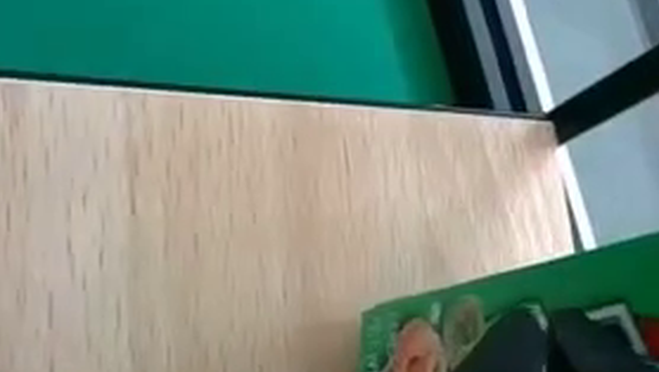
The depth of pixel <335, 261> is one hundred sixty-three millimetres.
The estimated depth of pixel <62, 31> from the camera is two hundred three millimetres.
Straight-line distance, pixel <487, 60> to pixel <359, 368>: one hundred nine millimetres.
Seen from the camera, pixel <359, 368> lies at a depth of one hundred fifty-six millimetres.
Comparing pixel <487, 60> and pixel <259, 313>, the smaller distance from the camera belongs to pixel <259, 313>.
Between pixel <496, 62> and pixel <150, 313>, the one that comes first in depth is pixel <150, 313>.
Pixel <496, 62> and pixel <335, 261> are ninety-four millimetres apart.
